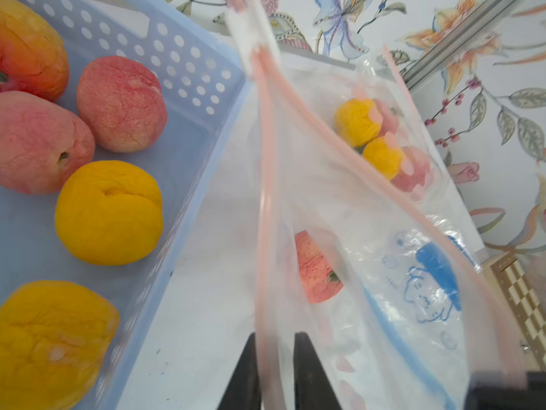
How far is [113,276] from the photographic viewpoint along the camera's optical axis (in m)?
0.195

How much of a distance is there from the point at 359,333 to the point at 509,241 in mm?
491

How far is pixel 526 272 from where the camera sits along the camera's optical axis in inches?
20.50

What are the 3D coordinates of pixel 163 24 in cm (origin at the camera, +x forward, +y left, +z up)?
(21.4, 8.9, 13.8)

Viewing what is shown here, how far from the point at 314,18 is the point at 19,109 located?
1.468 feet

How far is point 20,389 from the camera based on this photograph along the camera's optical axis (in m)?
0.115

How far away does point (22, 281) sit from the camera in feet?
0.560

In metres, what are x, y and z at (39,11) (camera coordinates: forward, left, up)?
(0.223, 0.197, 0.153)

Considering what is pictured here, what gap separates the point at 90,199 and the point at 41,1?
0.185 metres

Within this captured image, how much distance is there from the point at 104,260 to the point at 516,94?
72.7 cm

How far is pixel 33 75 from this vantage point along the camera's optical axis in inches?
7.10

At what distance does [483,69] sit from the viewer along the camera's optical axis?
54.8 centimetres

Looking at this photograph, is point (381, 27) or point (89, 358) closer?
point (89, 358)

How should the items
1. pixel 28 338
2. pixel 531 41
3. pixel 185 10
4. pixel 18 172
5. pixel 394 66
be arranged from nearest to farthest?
1. pixel 28 338
2. pixel 18 172
3. pixel 185 10
4. pixel 531 41
5. pixel 394 66

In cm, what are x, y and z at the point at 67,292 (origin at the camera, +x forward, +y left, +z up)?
(14.0, 10.7, -4.3)

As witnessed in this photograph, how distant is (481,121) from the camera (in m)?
0.560

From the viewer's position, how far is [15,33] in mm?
169

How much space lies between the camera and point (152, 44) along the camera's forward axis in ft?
0.750

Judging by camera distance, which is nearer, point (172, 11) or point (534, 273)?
point (172, 11)

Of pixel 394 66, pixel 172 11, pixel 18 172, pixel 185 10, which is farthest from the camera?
pixel 394 66

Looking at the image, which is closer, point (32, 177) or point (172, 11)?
point (32, 177)

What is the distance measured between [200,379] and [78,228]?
0.133 meters

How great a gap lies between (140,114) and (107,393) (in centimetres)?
16.6
